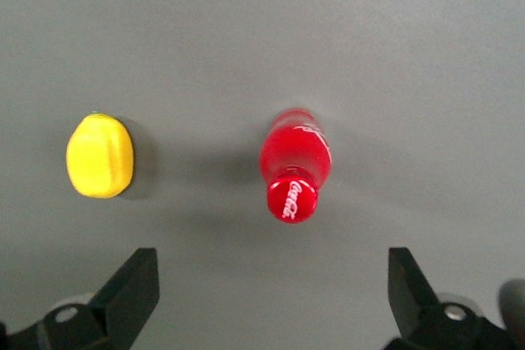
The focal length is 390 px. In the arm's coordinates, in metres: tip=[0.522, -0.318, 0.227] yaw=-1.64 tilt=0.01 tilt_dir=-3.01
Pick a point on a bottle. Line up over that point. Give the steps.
Bottle: pixel (293, 156)
Where the gripper would land: (274, 211)
Offset right in the image ≈ 0.011 m
Offset up in the image ≈ 0.021 m
Image right, in the arm's axes = (cos(yaw), sin(yaw)) = (cos(-1.64), sin(-1.64)) = (-0.069, -0.998)
Image up, in the arm's axes = (-sin(yaw), cos(yaw)) = (0.998, -0.069)
Move = offset right × image right + offset up × image up = 0.011 × (-0.069, -0.998) + 0.021 × (0.998, -0.069) = (0.020, -0.012) m
Target = tip + move = (0.522, -0.318) + (0.020, -0.012) = (0.542, -0.330) m
Distance to move = √(0.020² + (-0.012)²) = 0.023 m
Already lined up (within 0.02 m)? 0.023 ≥ 0.02, so no
